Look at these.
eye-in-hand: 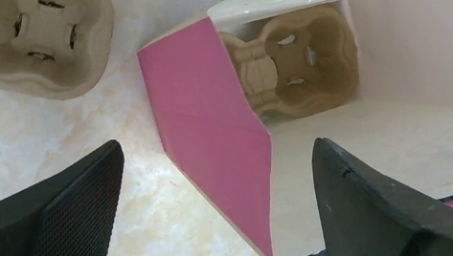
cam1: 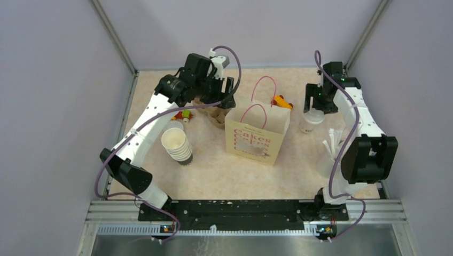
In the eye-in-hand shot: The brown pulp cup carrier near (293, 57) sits 45 cm from the camera.
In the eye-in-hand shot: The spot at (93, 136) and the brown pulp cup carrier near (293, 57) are 23 cm apart.
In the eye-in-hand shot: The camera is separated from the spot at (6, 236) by 7 cm.
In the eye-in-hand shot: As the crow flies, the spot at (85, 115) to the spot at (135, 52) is 8 cm.
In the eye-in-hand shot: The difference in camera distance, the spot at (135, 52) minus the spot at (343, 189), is 29 cm.
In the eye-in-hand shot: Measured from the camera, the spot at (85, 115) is 40 cm away.
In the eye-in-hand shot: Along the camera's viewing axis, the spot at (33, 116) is 39 cm out.
